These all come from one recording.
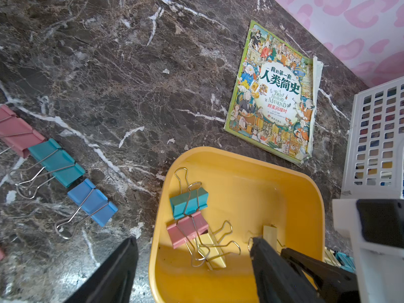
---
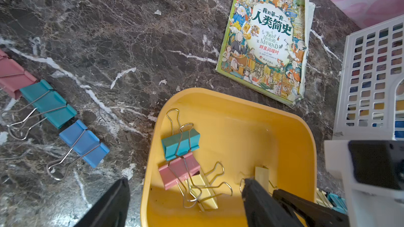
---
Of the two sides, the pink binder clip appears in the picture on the left.
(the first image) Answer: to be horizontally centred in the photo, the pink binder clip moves right.
